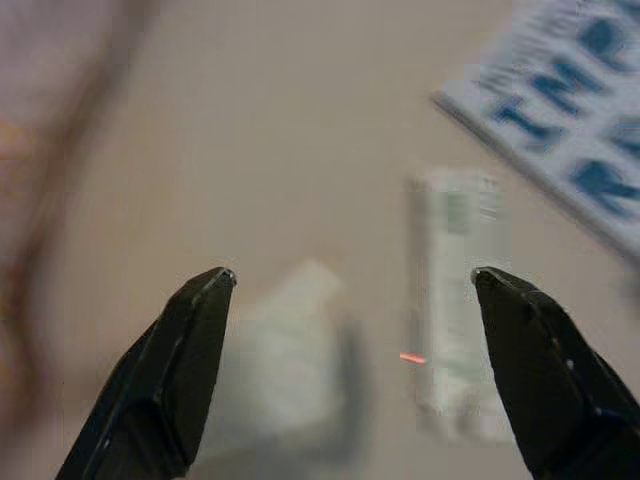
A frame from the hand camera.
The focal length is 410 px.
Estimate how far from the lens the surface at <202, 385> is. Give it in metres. 0.084 m.
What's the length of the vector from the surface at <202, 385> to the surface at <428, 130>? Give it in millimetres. 214 mm.
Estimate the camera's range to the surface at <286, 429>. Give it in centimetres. 18.0 cm.
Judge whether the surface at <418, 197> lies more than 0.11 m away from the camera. Yes.
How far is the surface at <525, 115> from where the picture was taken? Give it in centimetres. 24.8 cm.
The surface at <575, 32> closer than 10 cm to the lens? No.
